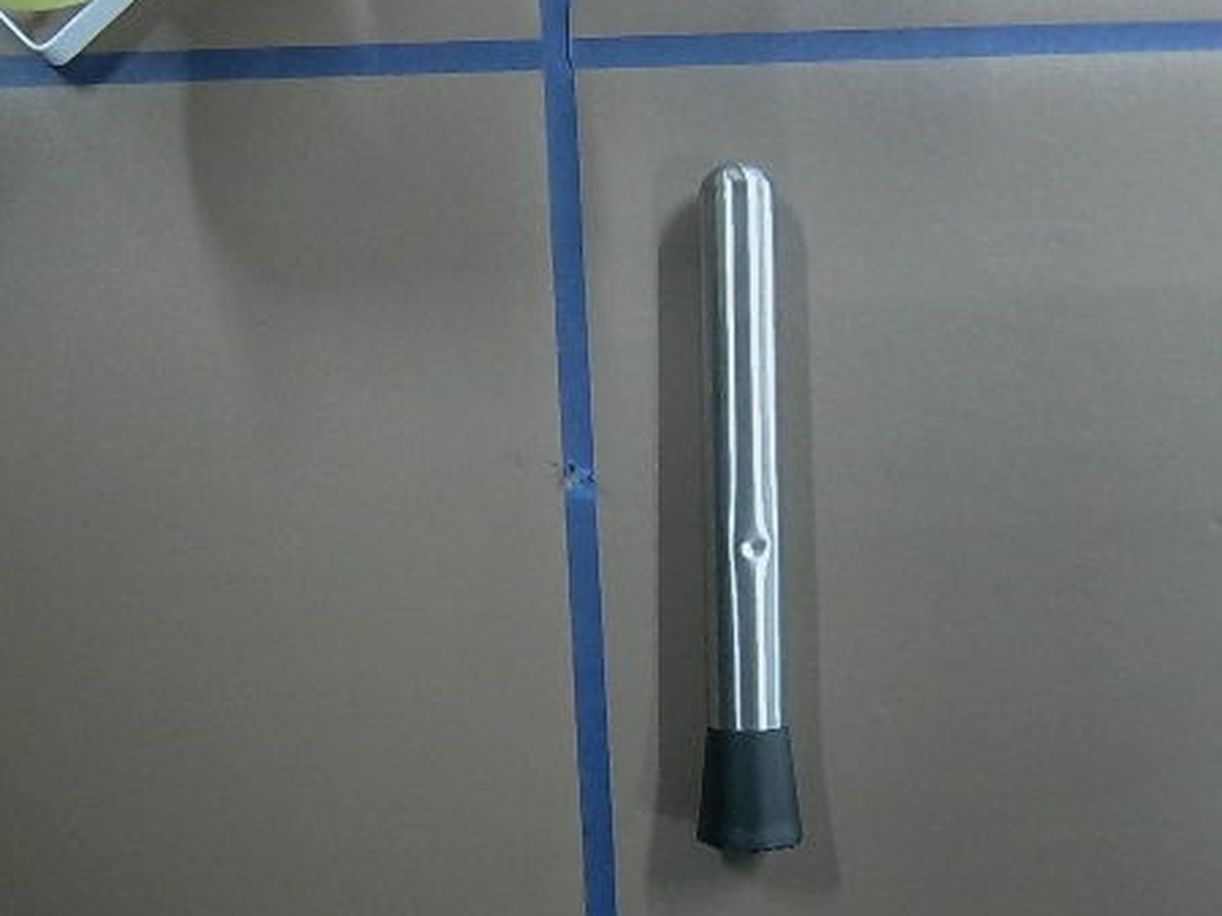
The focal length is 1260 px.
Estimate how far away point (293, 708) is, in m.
0.389
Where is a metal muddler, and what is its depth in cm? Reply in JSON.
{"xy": [746, 776], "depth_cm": 37.5}
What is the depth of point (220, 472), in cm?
38.9
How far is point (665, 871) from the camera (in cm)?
39.6
